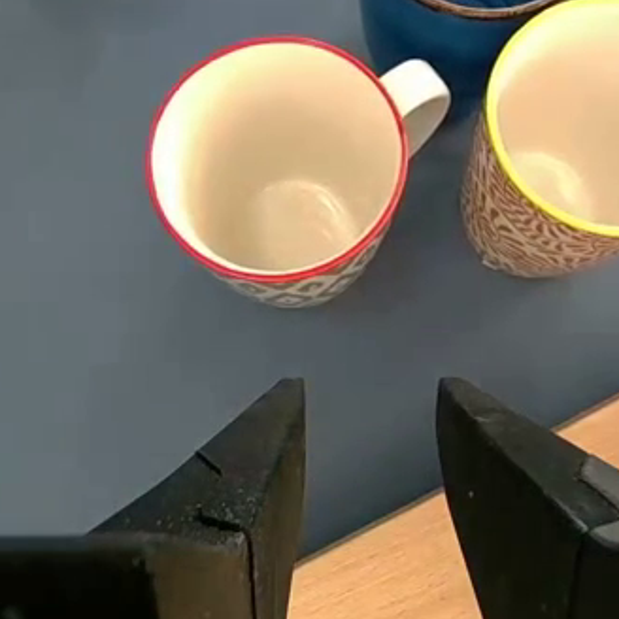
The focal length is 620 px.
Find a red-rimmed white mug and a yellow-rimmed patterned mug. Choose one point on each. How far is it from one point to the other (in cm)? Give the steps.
Red-rimmed white mug: at (289, 131), depth ≈ 25.0 cm
Yellow-rimmed patterned mug: at (614, 123), depth ≈ 25.0 cm
Difference across the image ≈ 13.3 cm
Depth difference = 25.0 − 25.0 = 0.0 cm
Total distance = √(difference across the image² + depth difference²) = √(13.3² + 0.0²) = 13.3 cm
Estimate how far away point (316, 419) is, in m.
0.288
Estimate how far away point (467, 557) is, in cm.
9.1
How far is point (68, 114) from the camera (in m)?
0.323
